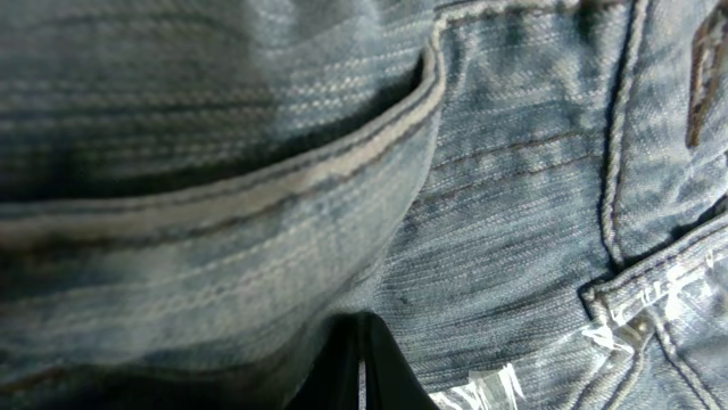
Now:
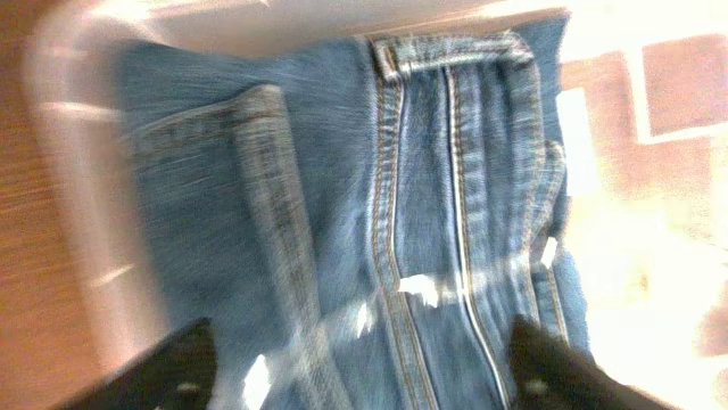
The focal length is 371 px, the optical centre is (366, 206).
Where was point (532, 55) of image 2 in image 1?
out of view
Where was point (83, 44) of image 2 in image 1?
out of view
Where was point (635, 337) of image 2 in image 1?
out of view
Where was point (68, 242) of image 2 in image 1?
out of view
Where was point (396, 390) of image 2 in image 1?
out of view
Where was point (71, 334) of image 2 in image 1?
out of view
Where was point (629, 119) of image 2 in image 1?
out of view
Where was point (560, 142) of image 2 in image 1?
out of view
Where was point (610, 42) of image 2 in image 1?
out of view
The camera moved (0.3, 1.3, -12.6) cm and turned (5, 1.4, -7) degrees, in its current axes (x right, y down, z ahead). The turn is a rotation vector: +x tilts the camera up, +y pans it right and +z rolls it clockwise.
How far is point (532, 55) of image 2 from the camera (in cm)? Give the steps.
Same point in image 1: out of view, so can't triangulate
Depth by eye ~ 15.1 cm
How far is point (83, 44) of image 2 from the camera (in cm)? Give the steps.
Same point in image 1: out of view, so can't triangulate
Depth by eye ~ 25.0 cm
